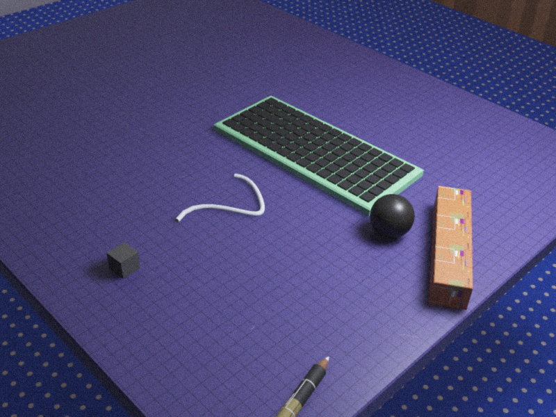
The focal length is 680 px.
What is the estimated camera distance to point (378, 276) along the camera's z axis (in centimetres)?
82.3

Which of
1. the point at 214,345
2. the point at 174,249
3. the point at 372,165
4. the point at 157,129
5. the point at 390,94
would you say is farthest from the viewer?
the point at 390,94

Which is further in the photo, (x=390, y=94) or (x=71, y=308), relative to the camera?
(x=390, y=94)

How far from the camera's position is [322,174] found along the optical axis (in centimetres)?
95.7

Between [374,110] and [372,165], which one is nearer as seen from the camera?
[372,165]

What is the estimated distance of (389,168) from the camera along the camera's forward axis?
97.2cm

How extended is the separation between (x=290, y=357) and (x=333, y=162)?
0.35 metres

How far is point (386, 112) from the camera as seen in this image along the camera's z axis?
1.13 meters

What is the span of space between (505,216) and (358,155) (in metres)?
0.22

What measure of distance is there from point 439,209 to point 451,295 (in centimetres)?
13.7

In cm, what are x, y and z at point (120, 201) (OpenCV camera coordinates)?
(-21.3, -1.0, 92.2)

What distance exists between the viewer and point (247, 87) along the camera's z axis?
1.18m

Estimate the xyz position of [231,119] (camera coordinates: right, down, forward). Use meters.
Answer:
(-0.072, -0.138, 1.062)

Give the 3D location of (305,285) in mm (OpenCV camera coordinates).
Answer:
(33, 91, 808)

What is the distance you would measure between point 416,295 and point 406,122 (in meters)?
0.39

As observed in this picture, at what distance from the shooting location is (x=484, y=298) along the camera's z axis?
0.80 meters

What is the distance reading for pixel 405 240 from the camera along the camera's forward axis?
877 millimetres

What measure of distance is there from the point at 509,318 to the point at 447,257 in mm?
1048

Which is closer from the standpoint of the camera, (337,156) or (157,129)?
(337,156)

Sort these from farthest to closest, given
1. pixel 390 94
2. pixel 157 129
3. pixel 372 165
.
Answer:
pixel 390 94
pixel 157 129
pixel 372 165

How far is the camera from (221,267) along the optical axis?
0.83 m

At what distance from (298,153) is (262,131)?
79mm

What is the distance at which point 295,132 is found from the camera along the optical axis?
3.411 feet
